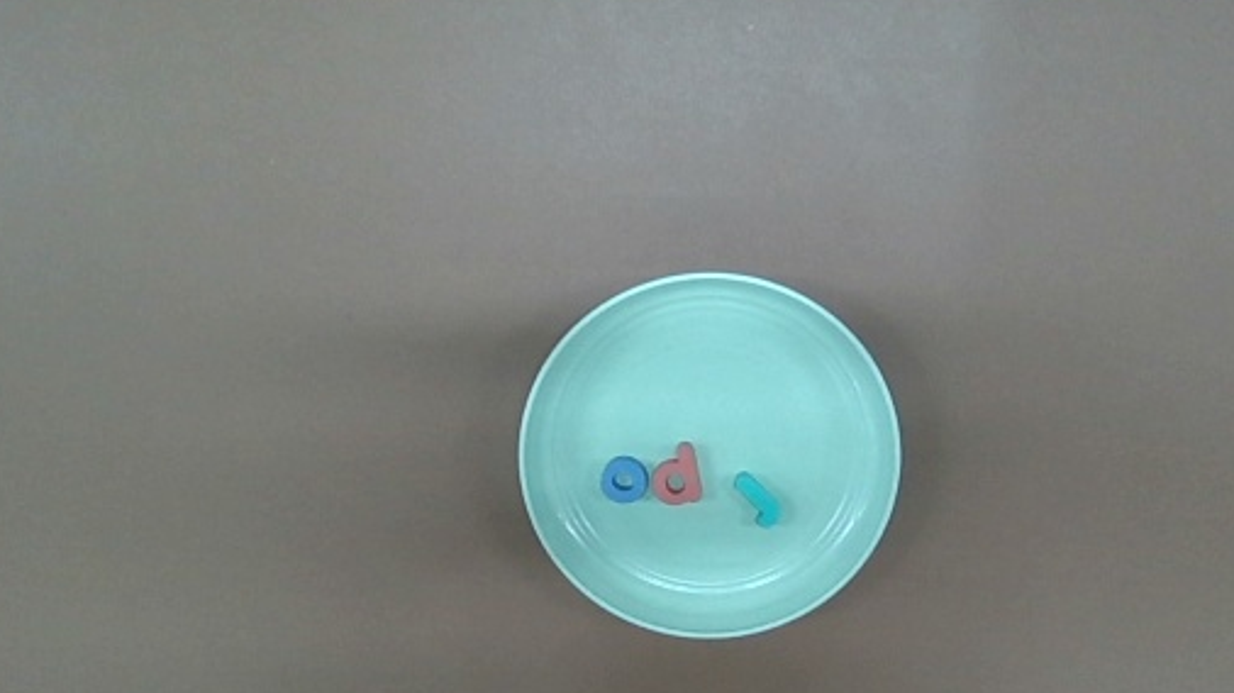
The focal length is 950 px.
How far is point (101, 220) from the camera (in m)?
0.491
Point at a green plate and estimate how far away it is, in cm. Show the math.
Position in the image: (725, 364)
Endpoints: (520, 455), (898, 455)
Span in the image = 898 - 520 = 378 px
Real span: about 19.7 cm
Depth = focal length * real span / span in the image = 950 * 19.7 / 378 = 49.5 cm
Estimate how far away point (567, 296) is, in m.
0.497
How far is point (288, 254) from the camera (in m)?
0.494
